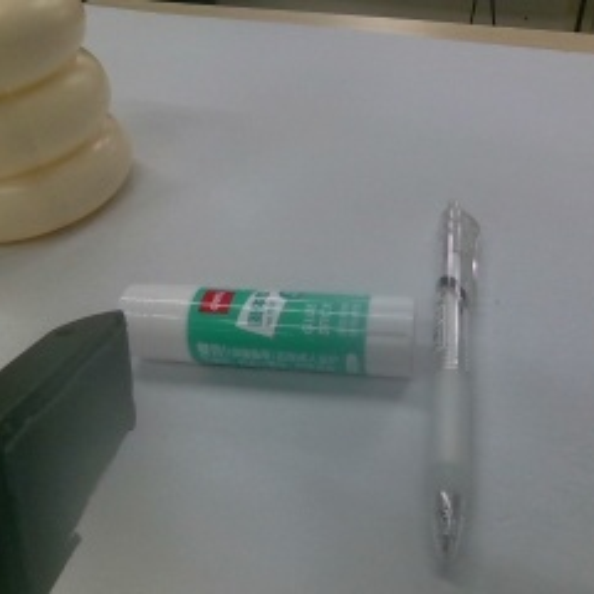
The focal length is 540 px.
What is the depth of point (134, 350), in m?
0.181
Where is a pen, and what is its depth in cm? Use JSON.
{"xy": [449, 456], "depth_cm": 14.9}
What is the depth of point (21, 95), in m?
0.213
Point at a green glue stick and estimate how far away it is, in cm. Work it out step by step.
Position in the image: (325, 332)
Opposite edges: (264, 367), (268, 291)
Size in pixels = √((268 - 264)² + (367 - 291)²) = 76 px
Real size ≈ 2.4 cm
Depth = focal length · real size / size in pixels = 540 · 2.4 / 76 = 17.1 cm
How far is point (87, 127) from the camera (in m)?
0.240
